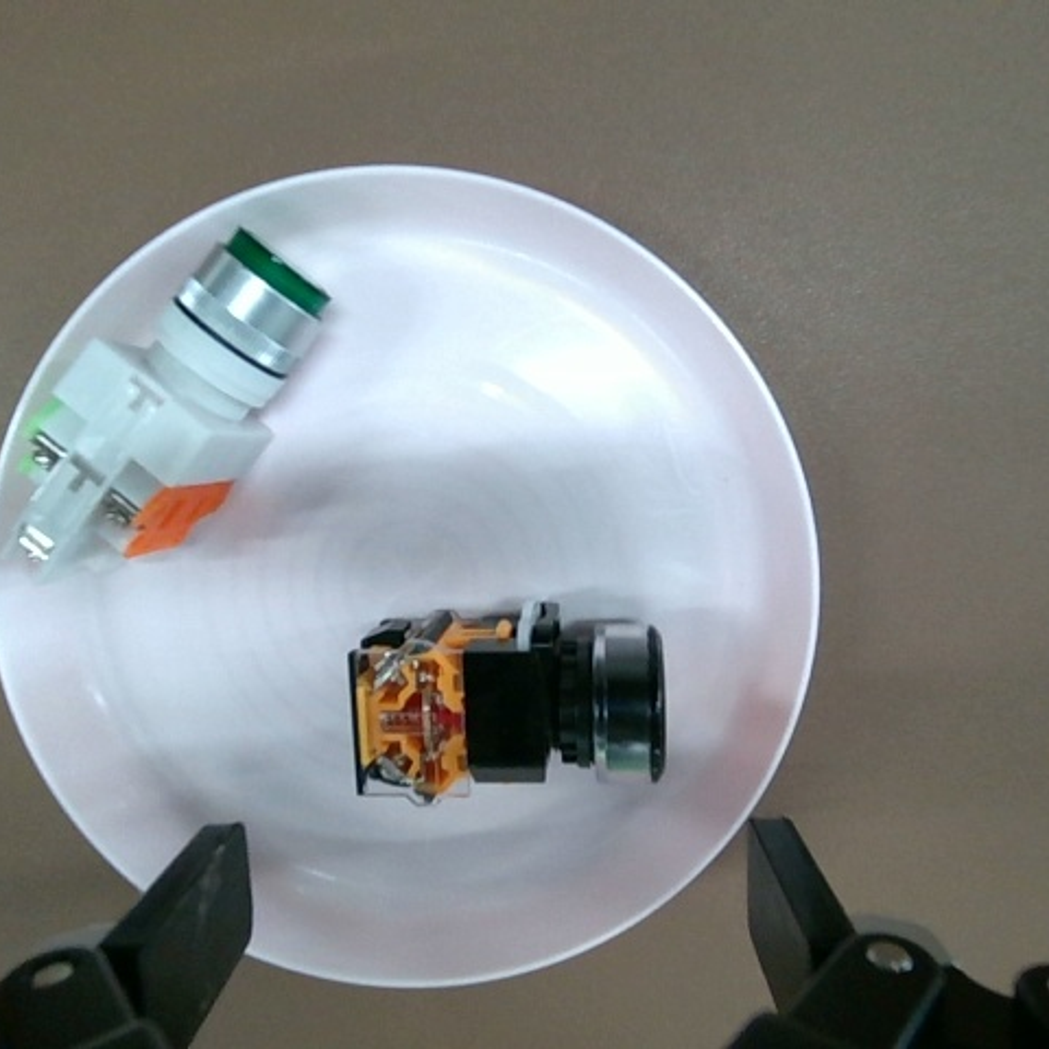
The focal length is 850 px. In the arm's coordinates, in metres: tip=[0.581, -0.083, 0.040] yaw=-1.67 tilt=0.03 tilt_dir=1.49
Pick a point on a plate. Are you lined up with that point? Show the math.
Plate: at (503, 440)
Spot straight below the gripper: (505, 790)
Gap right in the picture ≈ 0.000 m
Gap up in the picture ≈ 0.075 m
Picture right, in the arm's axes = (cos(yaw), sin(yaw)) = (cos(-1.67), sin(-1.67)) = (-0.099, -0.995)
Picture up, in the arm's axes = (-sin(yaw), cos(yaw)) = (0.995, -0.099)
Move = gap right · picture right + gap up · picture up = 0.000 · (-0.099, -0.995) + 0.075 · (0.995, -0.099) = (0.075, -0.007) m
Goal = tip + move = (0.581, -0.083) + (0.075, -0.007) = (0.656, -0.090) m
Length of the move = √(0.075² + (-0.007)²) = 0.075 m
Lined up (within 0.02 m)? 0.075 ≥ 0.02, so no
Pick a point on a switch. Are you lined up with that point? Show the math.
Switch: at (503, 706)
Spot straight below the gripper: (505, 790)
Gap right in the picture ≈ 0.001 m
Gap up in the picture ≈ 0.020 m
Picture right, in the arm's axes = (cos(yaw), sin(yaw)) = (cos(-1.67), sin(-1.67)) = (-0.099, -0.995)
Picture up, in the arm's axes = (-sin(yaw), cos(yaw)) = (0.995, -0.099)
Move = gap right · picture right + gap up · picture up = 0.001 · (-0.099, -0.995) + 0.020 · (0.995, -0.099) = (0.020, -0.003) m
Goal = tip + move = (0.581, -0.083) + (0.020, -0.003) = (0.601, -0.086) m
Length of the move = √(0.020² + (-0.003)²) = 0.02022 m
Lined up (within 0.02 m)? 0.02022 ≥ 0.02, so no
